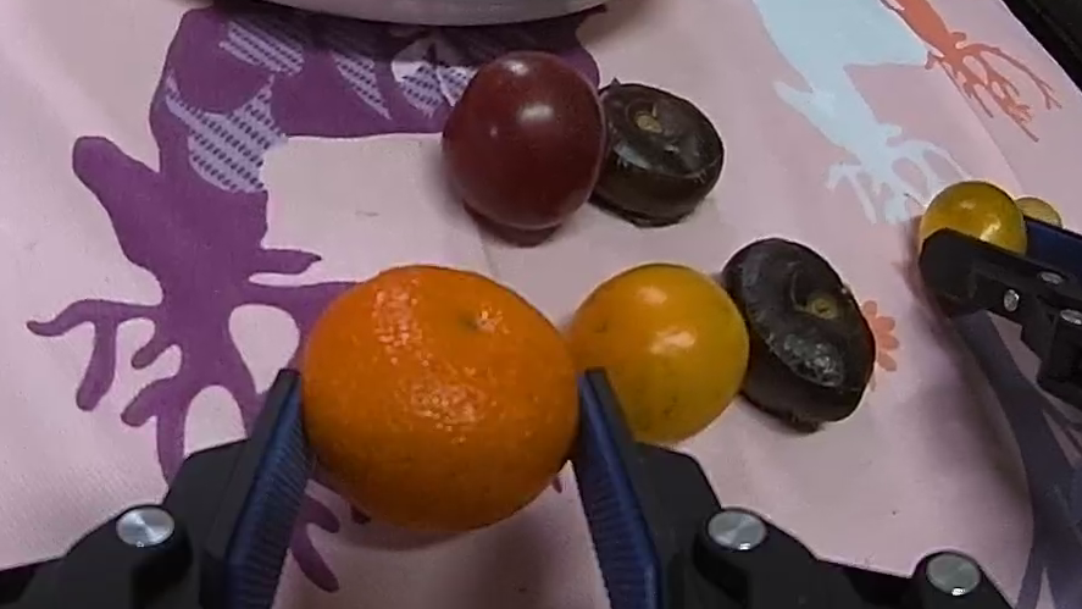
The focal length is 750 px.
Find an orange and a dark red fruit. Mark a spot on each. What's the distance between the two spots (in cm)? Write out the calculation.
Orange: at (440, 403), depth ~ 10.2 cm
Dark red fruit: at (522, 133), depth ~ 16.3 cm
Offset across the image ~ 4.6 cm
Depth offset = 16.3 - 10.2 = 6.1 cm
Distance = sqrt(offset across the image**2 + depth offset**2) = sqrt(4.6**2 + 6.1**2) = 7.6 cm
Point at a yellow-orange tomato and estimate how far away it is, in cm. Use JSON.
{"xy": [665, 332], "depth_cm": 13.5}
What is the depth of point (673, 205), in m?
0.187
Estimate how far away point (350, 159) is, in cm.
18.6
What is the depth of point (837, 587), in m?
0.070
